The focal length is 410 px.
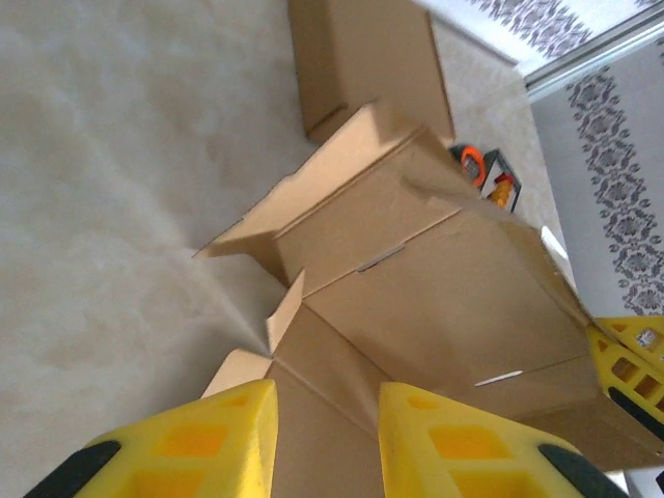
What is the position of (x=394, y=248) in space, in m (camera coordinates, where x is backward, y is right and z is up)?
(-0.246, 0.042, 0.002)

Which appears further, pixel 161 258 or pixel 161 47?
pixel 161 47

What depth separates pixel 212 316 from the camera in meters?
0.26

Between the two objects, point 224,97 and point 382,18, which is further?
point 382,18

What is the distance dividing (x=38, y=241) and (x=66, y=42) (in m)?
0.12

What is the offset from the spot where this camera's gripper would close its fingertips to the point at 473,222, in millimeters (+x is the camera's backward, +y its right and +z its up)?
(-125, 79, 50)

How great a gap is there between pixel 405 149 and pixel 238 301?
0.15m

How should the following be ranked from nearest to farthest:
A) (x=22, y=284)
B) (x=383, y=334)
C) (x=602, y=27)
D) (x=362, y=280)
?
(x=22, y=284)
(x=362, y=280)
(x=383, y=334)
(x=602, y=27)

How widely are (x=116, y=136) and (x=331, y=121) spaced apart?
15.8 centimetres

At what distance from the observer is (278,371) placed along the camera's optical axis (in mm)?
279

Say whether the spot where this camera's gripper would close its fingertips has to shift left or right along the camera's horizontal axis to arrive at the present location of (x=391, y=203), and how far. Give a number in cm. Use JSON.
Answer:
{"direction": "right", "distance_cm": 3.6}

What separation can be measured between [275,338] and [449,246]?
0.13 metres

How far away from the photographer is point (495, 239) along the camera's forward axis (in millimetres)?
221

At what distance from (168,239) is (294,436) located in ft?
0.51

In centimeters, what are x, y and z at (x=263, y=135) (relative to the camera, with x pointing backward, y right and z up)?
(-32.1, -4.9, 9.2)

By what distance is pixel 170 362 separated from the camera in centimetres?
24.0

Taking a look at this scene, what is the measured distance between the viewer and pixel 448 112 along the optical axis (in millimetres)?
407

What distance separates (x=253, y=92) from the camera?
1.065 feet

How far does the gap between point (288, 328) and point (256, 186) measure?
0.354 ft

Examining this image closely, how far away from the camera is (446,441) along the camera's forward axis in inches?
2.80

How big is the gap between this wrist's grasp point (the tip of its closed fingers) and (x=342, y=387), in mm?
225

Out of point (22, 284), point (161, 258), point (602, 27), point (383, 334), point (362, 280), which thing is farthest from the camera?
point (602, 27)

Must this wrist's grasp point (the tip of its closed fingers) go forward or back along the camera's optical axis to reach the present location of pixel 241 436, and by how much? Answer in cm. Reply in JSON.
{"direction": "back", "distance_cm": 2.8}

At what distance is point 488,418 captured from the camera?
0.07 meters

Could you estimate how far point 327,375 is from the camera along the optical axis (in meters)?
0.30

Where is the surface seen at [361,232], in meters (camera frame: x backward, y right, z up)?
(-0.246, 0.022, 0.012)

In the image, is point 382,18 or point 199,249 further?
point 382,18
